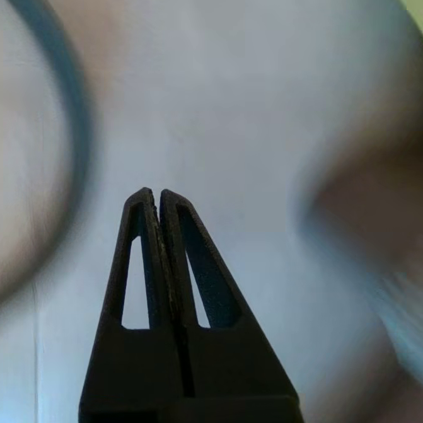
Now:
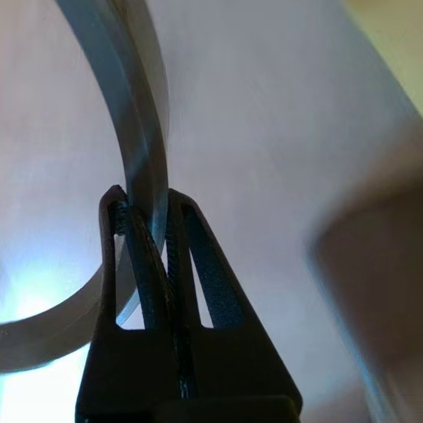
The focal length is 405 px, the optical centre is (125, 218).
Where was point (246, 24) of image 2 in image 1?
out of view
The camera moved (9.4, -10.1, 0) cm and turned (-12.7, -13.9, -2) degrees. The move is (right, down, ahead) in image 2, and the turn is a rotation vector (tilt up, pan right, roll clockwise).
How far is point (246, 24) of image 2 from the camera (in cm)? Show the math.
In image 1: out of view, so can't triangulate
Depth: about 14.5 cm
